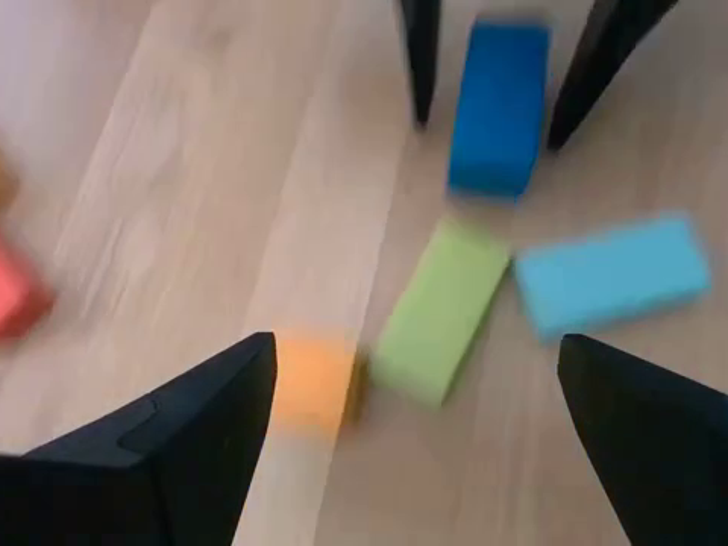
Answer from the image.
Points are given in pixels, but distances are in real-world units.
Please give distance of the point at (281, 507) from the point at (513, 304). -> Close to 111 mm.
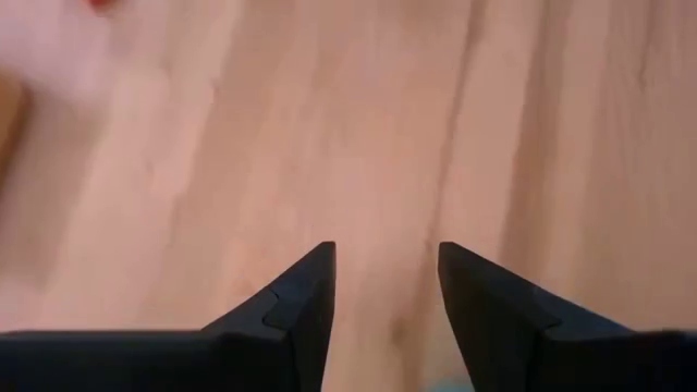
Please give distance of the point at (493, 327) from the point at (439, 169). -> Close to 187 mm.
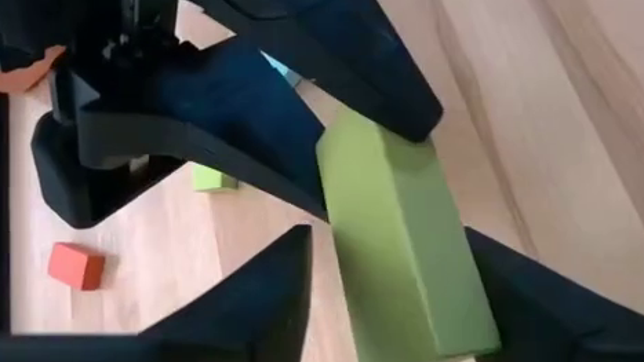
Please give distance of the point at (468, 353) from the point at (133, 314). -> Close to 332 mm.
